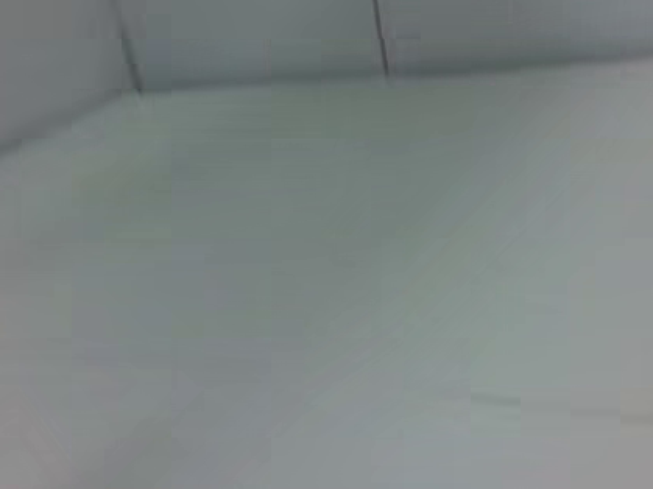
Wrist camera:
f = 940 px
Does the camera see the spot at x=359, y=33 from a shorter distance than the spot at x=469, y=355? No.
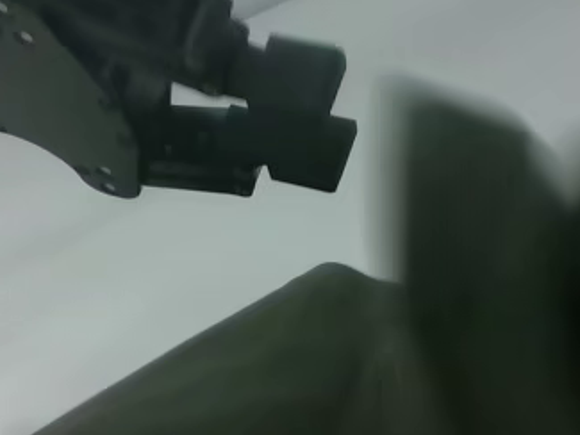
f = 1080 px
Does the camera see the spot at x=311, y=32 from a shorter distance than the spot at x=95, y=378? No.
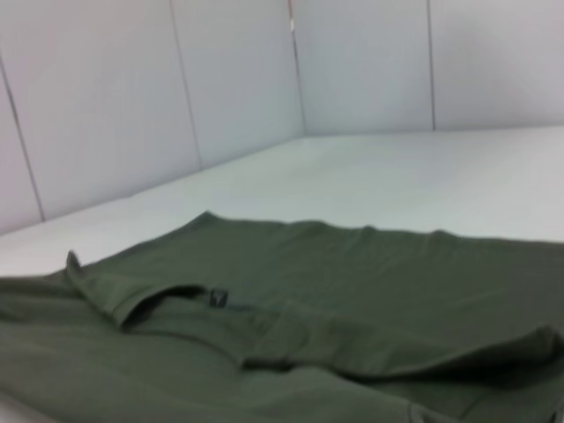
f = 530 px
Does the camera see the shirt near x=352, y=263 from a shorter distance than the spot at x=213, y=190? Yes.
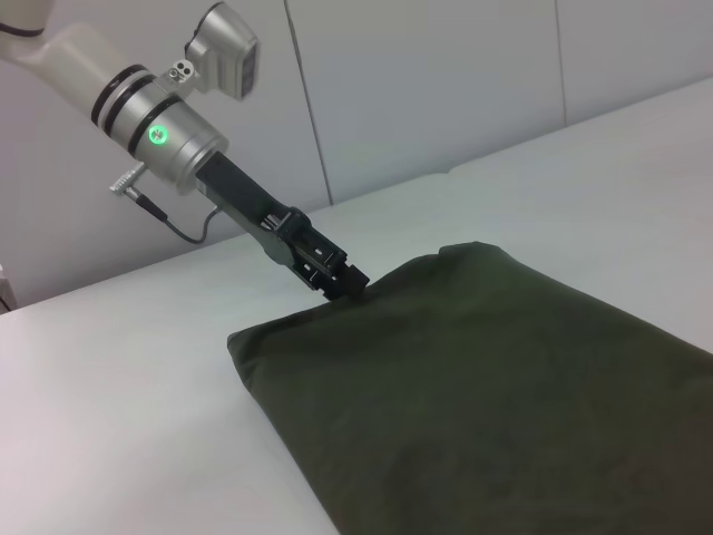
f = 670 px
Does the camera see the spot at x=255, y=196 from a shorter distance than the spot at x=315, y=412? No.
